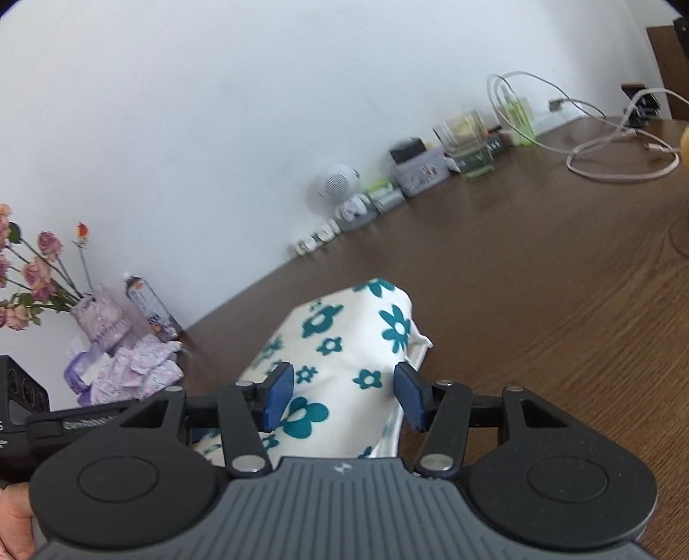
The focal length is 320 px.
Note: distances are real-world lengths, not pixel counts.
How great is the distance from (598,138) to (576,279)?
370 mm

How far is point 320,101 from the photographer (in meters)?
0.598

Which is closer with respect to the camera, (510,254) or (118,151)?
(510,254)

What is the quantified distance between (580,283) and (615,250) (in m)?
0.050

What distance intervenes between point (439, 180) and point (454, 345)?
0.478m

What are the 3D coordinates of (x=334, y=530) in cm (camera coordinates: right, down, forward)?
(-0.2, 3.7, 4.0)

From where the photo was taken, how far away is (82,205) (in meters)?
0.617

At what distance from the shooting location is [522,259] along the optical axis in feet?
0.815

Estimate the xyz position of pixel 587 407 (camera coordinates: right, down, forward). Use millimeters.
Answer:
(120, 57, 118)

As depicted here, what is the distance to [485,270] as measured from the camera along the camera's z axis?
0.268m

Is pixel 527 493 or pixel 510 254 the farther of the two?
pixel 510 254

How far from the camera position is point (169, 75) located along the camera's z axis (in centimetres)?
53.4

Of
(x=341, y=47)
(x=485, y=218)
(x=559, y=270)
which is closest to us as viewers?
(x=559, y=270)

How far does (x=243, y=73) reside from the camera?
0.557m

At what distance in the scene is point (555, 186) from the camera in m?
0.315

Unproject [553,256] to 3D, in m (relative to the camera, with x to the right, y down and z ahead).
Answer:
(0.172, -0.028, 0.223)

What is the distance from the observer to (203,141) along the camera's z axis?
1.996 feet

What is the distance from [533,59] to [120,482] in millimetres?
968

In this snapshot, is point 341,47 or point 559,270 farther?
point 341,47

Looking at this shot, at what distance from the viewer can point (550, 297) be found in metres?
0.193

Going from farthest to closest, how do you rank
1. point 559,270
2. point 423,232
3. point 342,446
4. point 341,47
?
point 341,47 → point 423,232 → point 559,270 → point 342,446

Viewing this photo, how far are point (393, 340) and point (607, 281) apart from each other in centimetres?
16.0

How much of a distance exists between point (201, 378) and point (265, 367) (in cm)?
31.9
